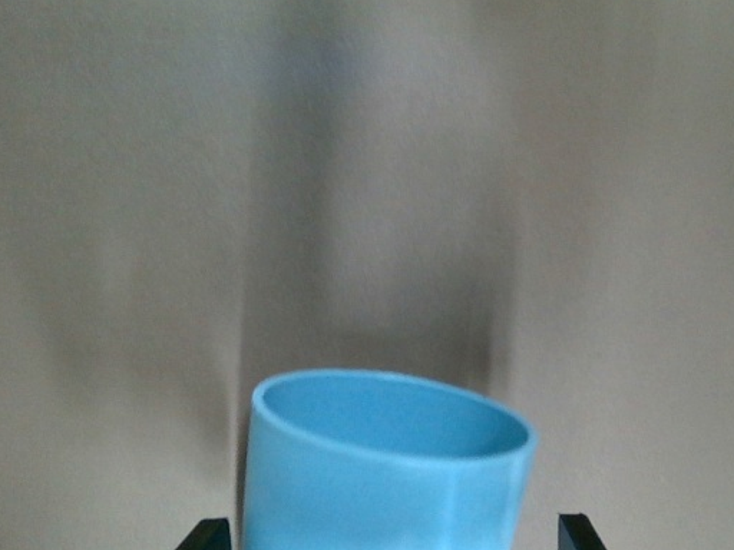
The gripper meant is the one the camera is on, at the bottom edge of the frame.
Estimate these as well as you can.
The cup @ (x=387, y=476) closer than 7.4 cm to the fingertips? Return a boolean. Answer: True
